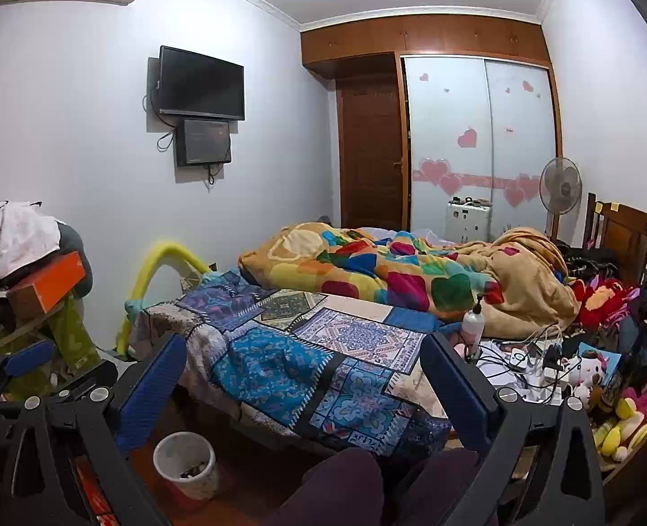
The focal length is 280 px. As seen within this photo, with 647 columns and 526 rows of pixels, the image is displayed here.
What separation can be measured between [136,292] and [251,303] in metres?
0.84

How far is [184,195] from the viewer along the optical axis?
1.49 m

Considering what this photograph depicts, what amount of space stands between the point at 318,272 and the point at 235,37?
75.49 inches

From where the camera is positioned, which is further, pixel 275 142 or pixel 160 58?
pixel 275 142

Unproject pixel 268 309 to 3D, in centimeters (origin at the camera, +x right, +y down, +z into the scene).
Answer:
(-17.0, 14.5, 85.2)

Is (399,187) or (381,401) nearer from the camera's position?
(381,401)

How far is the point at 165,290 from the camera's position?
1.43 m

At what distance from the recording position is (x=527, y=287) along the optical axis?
0.74m

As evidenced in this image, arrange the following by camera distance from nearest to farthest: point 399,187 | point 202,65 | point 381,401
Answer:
point 381,401, point 202,65, point 399,187

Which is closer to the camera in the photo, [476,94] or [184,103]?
[184,103]

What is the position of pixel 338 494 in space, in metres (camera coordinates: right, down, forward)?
(0.030, 0.328, 0.294)

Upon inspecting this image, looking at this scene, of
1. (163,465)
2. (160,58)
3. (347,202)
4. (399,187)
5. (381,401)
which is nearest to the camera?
(381,401)

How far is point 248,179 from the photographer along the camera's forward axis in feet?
6.58

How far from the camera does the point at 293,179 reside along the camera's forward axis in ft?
8.44

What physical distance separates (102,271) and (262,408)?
3.598 feet

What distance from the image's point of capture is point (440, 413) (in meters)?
0.49

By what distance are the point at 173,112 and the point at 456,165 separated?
2.22 m

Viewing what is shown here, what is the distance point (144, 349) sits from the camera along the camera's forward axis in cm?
80.8

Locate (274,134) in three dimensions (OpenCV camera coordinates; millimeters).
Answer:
(-409, -1109, 2203)

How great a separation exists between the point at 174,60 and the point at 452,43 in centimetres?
228.8

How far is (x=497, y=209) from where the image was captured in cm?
211.2

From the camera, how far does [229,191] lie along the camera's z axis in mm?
1839

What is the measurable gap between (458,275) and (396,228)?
2.38 m
